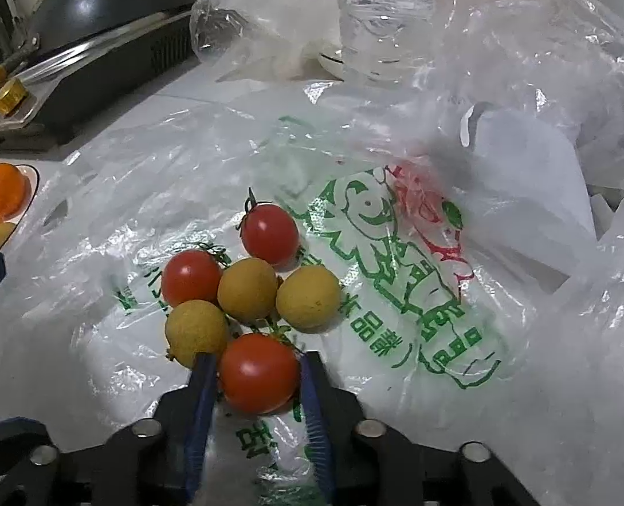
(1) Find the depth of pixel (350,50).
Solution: approximately 20.0 cm
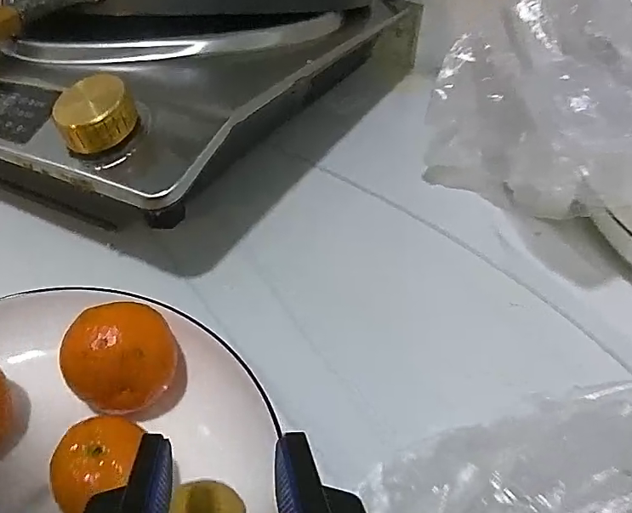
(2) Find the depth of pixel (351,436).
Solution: approximately 20.8 cm
